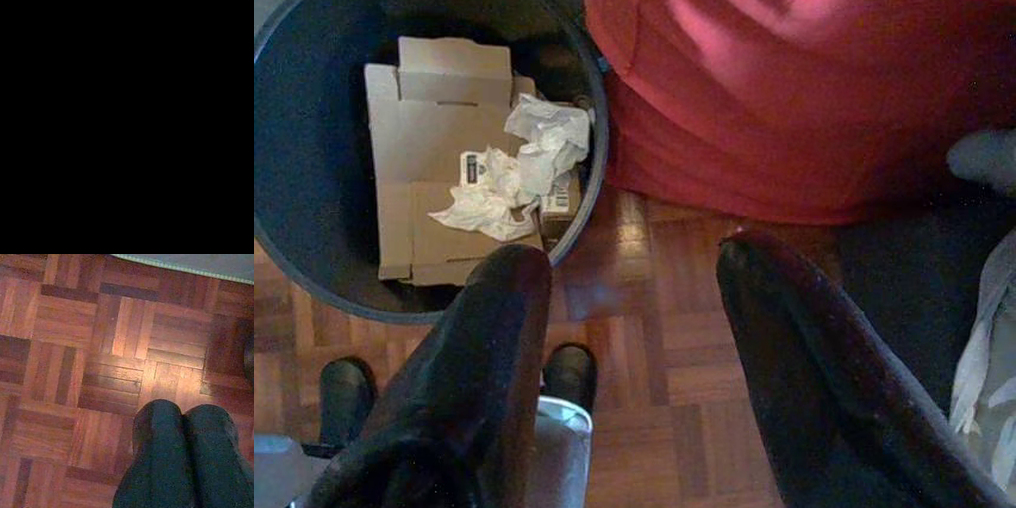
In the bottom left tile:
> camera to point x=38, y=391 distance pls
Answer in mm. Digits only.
667
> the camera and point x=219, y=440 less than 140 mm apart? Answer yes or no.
yes
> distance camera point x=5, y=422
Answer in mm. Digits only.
669
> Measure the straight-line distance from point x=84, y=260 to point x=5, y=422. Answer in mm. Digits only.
376
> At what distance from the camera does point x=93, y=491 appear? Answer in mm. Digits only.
637
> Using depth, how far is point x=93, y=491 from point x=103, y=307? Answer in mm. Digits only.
384
